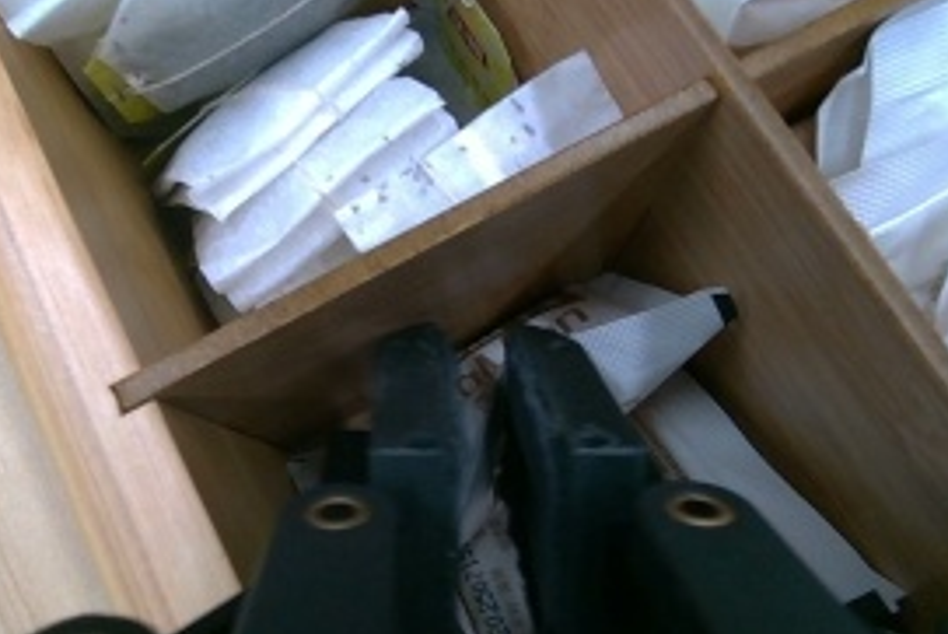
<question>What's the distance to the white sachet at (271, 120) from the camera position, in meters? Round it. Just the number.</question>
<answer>0.10</answer>
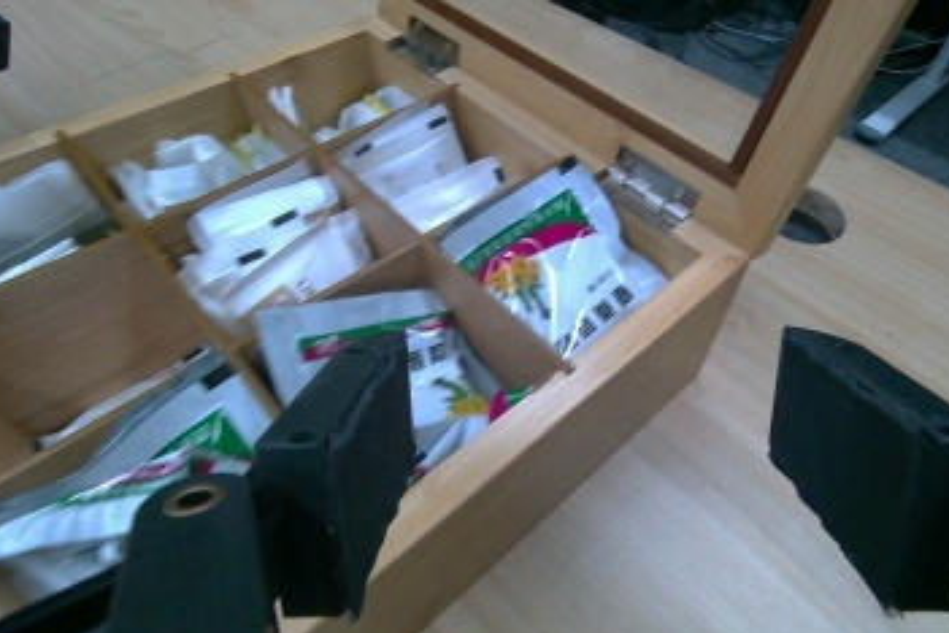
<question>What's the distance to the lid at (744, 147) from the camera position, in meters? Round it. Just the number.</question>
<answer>0.19</answer>
